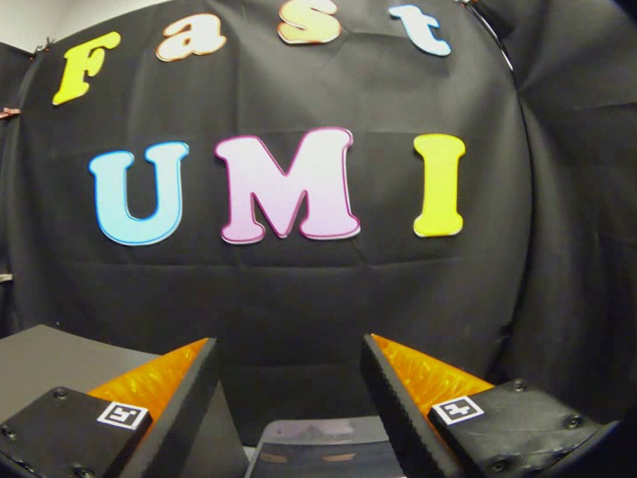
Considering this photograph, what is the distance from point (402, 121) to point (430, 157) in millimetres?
137

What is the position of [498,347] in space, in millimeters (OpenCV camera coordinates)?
(620, 422, 800)

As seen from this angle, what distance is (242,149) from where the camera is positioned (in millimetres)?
725

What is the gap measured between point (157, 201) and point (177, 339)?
1.539 feet

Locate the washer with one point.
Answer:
(328,474)

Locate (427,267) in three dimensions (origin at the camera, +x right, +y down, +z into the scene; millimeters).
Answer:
(302, 92, 771)

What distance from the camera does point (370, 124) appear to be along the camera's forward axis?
2.395ft

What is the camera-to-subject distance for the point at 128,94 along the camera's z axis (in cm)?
67.1

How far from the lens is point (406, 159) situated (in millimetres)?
743

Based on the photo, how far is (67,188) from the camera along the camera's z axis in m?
0.684

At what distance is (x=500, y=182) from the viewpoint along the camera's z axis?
0.758 m

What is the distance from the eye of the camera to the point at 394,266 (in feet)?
2.520

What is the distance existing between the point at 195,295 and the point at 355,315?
44.2 centimetres

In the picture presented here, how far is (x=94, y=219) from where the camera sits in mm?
706

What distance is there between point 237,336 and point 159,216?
0.440m
